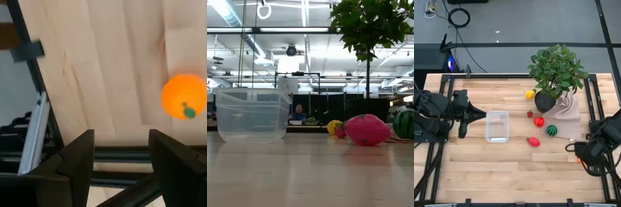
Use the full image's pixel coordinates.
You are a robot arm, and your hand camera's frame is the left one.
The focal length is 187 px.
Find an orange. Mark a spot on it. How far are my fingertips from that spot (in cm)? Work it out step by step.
Where the fingertips would meet: at (125, 136), depth ≈ 10.9 cm
Orange: at (185, 96), depth ≈ 20.6 cm
Forward = object depth - fingertip depth = 20.6 - 10.9 = 9.7 cm
Right of the fingertips ≈ 7.6 cm
Down from the fingertips ≈ -2.9 cm
Straight-line distance = sqrt(forward^2 + right^2 + down^2) = sqrt(9.7^2 + 7.6^2 + (-2.9)^2) = 12.7 cm
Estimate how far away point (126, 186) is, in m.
0.317
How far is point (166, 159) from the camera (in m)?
0.085
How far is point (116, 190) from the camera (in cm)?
33.5
